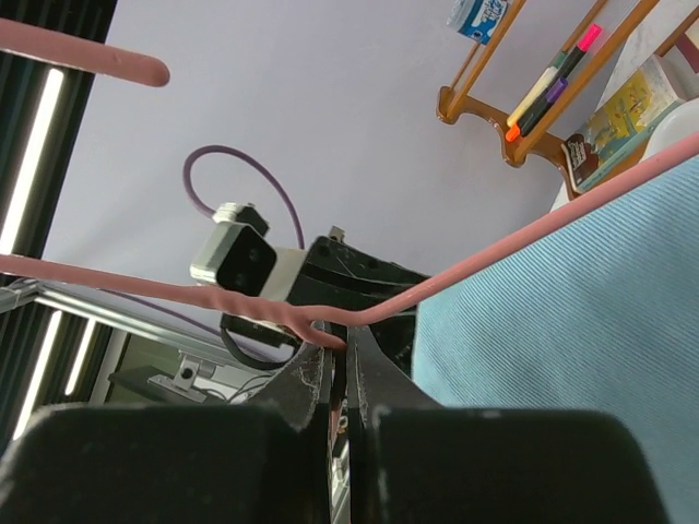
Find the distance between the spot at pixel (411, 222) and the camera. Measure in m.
0.900
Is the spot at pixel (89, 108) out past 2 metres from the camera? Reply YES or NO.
NO.
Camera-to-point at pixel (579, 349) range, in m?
0.146
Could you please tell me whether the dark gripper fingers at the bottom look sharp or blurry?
Somewhat blurry
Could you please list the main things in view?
Gripper fingers, pink hanger, blue fabric, wooden rack, pens, books, mechanical equipment, cables, strip lights
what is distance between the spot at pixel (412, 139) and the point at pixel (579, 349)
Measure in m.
0.778
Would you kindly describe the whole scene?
Two dark gripper fingers at the bottom meet near the twisted part of a pink, hanger-like rod that stretches across the view. Light blue ribbed fabric lies on the right, with a wooden rack, pens and books above it. Behind are a plain greyish surface, black and silver mechanical equipment with a purple cable, and bright strip lights on the left.
